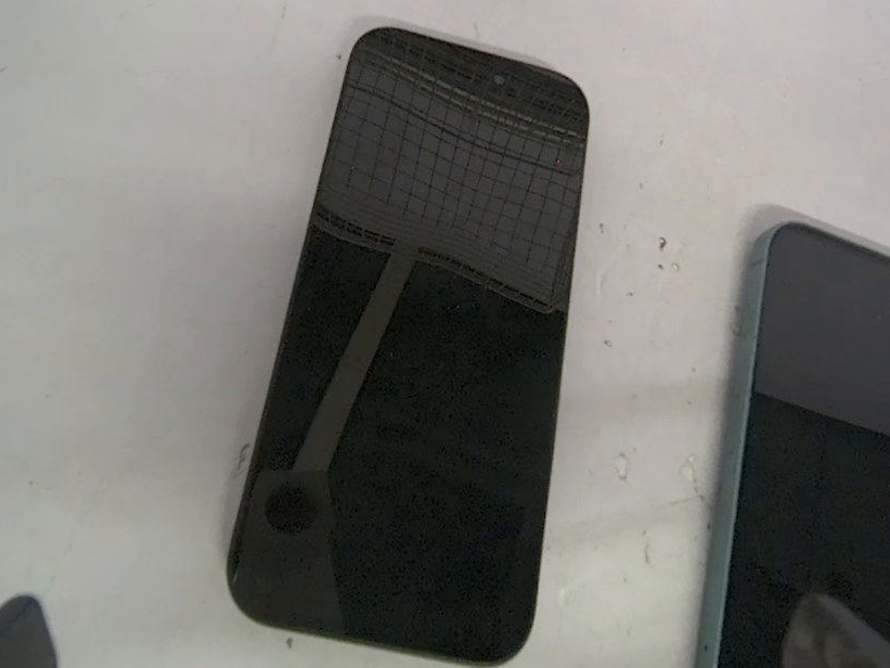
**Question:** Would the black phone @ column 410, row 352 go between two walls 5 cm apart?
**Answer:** no

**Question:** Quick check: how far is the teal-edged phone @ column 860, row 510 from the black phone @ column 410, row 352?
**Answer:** The teal-edged phone @ column 860, row 510 and the black phone @ column 410, row 352 sit about 12.7 cm from each other.

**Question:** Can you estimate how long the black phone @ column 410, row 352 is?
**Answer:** The object referred to as the black phone @ column 410, row 352 is roughly 14.9 cm long.

